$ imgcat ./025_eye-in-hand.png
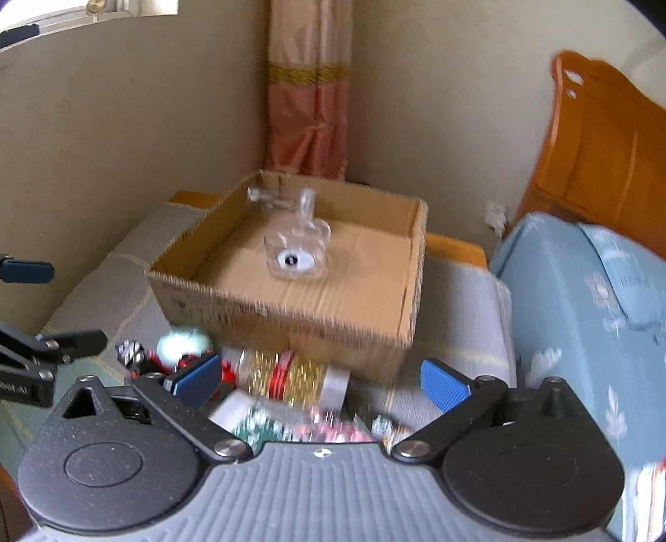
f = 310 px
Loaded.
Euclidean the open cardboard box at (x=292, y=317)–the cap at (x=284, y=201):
26.0 cm.
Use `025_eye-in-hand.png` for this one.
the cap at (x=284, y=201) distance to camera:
44.8 cm.
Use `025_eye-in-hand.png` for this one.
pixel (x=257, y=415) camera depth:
21.6 cm.
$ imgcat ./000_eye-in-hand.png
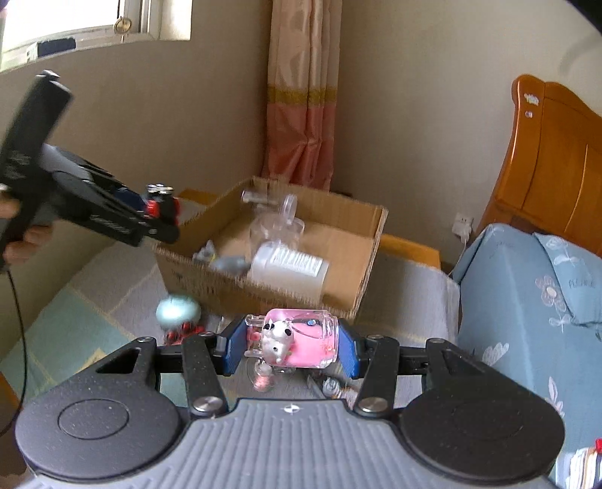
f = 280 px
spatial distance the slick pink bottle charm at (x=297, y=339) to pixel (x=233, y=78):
79.9 cm.
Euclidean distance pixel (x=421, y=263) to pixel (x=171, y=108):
60.8 cm.
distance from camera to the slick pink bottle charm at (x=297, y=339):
12.4 cm.
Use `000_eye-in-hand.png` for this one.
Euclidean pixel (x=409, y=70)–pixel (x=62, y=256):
122.1 cm.
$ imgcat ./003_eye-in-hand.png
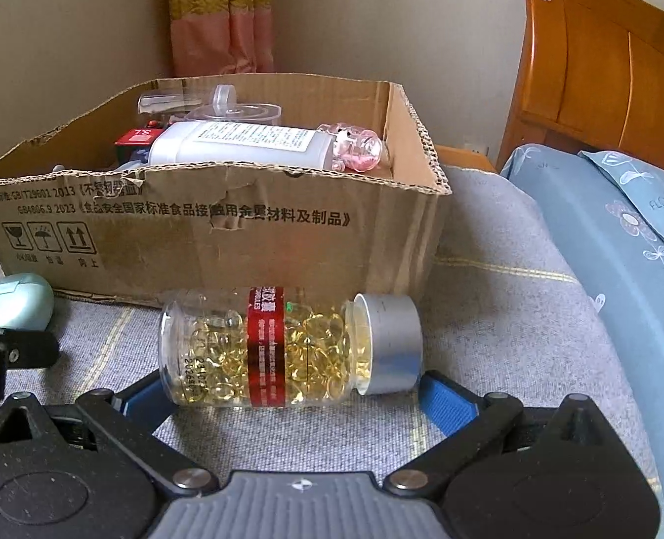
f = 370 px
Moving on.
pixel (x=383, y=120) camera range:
33.6 cm.
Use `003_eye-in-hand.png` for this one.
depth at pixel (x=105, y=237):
14.3 cm.
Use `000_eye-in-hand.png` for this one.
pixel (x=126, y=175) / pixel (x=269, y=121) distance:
55.7 cm.
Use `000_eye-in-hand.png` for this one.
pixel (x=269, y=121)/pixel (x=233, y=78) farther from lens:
Pixel (x=269, y=121).
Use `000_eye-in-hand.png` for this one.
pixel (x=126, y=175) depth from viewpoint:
48.0 cm.
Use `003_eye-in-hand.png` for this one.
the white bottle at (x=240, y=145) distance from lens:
15.0 cm.
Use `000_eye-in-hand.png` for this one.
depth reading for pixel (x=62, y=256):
38.2 cm.
